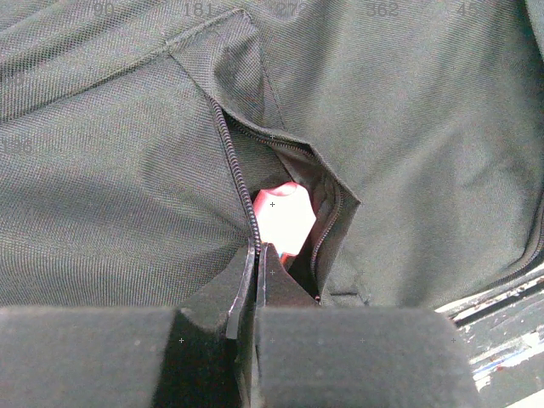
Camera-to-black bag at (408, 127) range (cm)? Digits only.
20.9

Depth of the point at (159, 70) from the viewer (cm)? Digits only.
16.2

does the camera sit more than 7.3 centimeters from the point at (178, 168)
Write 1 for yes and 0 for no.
1

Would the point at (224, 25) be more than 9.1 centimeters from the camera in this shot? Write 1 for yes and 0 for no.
1

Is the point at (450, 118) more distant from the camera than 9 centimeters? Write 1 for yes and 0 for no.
1

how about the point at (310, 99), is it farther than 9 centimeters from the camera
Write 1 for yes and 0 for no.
1

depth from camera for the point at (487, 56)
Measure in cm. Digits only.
20.8

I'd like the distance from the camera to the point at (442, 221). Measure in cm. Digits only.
22.9

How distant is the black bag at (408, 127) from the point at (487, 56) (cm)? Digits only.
6.7

